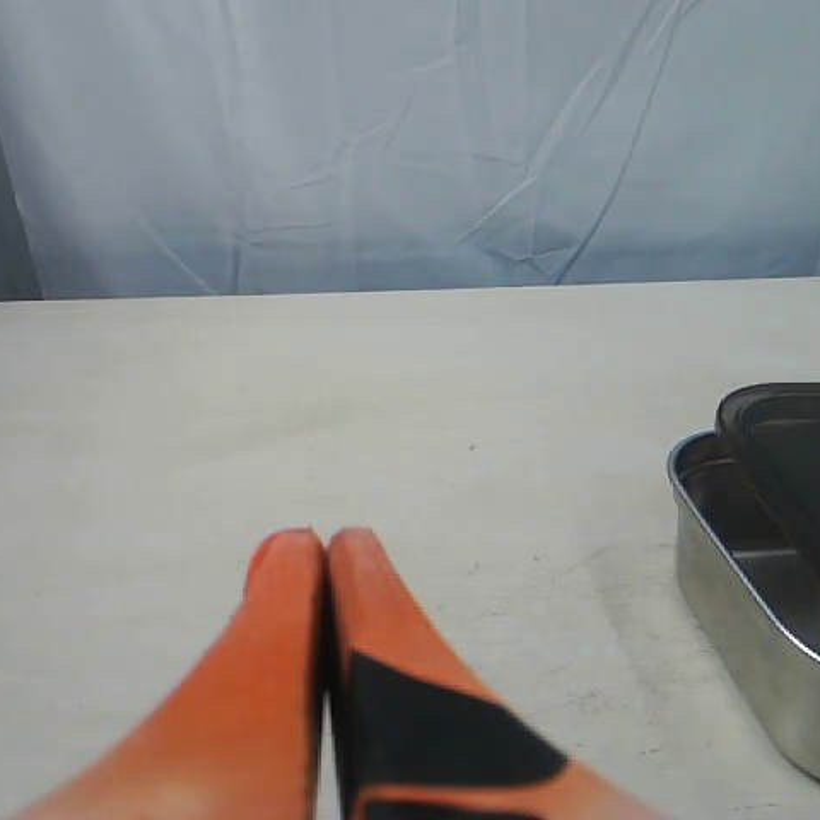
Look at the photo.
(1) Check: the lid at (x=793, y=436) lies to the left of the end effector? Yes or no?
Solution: no
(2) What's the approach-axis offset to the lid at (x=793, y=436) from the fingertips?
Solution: 24.2 cm
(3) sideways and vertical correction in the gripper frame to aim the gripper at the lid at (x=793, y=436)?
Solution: right by 21.0 cm, then down by 8.7 cm
